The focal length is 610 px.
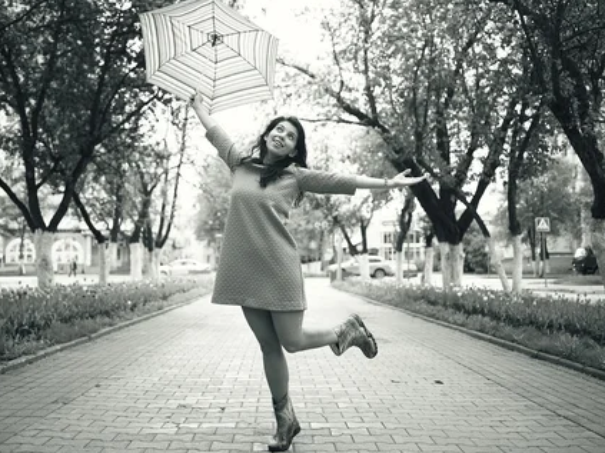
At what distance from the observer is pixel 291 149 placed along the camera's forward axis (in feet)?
13.2

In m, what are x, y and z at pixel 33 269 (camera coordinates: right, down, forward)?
(-21.88, 3.49, 48.61)

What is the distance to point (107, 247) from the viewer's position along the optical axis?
79.9 feet

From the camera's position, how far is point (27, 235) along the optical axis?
54.9m

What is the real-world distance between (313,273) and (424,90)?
44.3m

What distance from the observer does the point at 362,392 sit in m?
6.17

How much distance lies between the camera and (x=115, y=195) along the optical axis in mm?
21647

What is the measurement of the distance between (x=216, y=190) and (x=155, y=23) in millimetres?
36227

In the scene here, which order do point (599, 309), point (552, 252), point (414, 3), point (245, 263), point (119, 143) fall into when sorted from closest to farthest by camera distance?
1. point (245, 263)
2. point (599, 309)
3. point (414, 3)
4. point (119, 143)
5. point (552, 252)

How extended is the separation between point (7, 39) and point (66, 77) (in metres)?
4.08

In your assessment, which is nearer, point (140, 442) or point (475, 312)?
point (140, 442)

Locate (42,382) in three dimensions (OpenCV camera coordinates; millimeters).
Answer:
(-2791, 1672, 6410)

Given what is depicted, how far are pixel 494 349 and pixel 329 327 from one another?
6.35 meters

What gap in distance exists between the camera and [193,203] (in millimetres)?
47275

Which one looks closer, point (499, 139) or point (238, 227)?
point (238, 227)

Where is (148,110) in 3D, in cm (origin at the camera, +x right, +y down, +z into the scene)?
(-431, -323, 1686)

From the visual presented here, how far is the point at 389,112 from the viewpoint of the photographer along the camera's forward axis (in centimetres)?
1825

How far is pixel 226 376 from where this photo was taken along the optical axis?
23.0 feet

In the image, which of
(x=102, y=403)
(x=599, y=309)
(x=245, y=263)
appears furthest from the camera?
(x=599, y=309)

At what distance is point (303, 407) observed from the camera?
17.8ft

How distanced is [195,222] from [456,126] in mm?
36796

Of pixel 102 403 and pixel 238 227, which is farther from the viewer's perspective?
pixel 102 403

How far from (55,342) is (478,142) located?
12676mm
